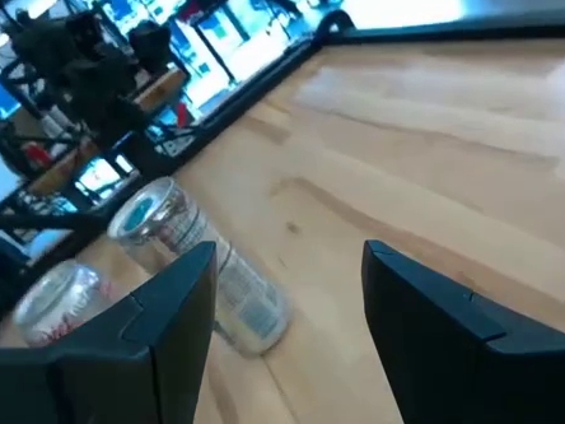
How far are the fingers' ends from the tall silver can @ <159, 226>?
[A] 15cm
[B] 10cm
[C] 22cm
A
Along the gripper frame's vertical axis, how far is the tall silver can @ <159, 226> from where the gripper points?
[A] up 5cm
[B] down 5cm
B
